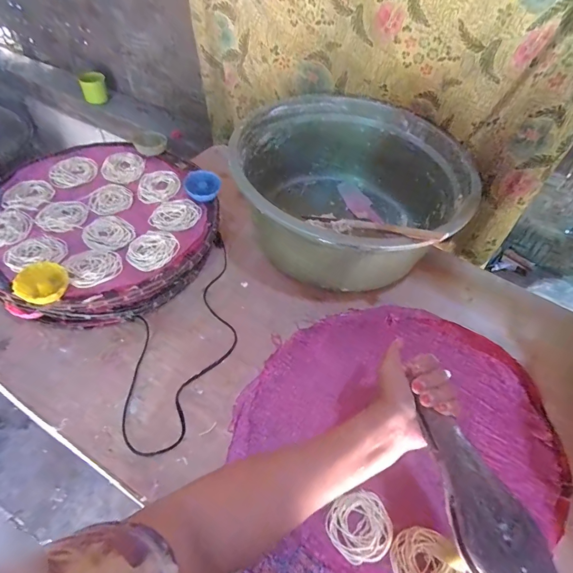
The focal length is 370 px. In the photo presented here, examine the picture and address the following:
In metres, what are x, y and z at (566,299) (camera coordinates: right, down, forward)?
(0.565, 0.026, 0.751)

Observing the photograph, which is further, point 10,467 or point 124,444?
point 10,467

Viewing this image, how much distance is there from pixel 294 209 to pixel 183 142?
688 millimetres

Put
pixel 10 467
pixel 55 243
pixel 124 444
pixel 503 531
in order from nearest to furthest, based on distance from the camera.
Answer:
pixel 503 531
pixel 124 444
pixel 55 243
pixel 10 467

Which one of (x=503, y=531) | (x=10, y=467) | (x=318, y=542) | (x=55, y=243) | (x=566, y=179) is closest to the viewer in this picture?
(x=503, y=531)

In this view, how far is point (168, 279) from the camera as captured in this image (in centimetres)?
54.7

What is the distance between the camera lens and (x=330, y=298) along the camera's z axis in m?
0.64

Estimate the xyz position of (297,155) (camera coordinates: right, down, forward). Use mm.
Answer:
(24, -285, 811)

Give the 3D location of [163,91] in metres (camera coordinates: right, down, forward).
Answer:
(-0.380, -0.602, 1.148)

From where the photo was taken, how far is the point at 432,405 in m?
0.39

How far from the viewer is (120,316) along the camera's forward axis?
21.64 inches

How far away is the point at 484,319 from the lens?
670mm

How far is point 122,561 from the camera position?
0.805 feet

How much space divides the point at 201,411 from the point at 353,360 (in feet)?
0.77

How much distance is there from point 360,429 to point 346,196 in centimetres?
55.8

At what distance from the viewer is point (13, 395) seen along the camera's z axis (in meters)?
0.49

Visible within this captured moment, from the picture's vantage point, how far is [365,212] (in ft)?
2.63

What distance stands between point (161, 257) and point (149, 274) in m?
0.03

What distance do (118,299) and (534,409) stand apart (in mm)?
625

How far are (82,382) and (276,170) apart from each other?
0.55 m

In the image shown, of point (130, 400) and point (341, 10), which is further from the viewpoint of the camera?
point (341, 10)

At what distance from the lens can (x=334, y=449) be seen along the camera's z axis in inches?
14.89

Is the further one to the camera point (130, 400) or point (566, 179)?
point (566, 179)
